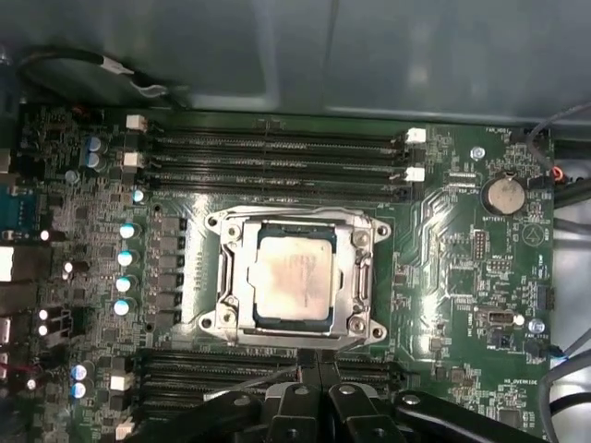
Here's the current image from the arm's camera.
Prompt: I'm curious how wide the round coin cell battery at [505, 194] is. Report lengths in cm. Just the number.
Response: 2

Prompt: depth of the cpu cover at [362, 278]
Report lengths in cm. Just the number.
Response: 20

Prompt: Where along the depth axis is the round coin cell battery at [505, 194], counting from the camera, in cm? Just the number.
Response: 20

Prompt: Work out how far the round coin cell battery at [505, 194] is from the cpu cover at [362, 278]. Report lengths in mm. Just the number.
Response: 91

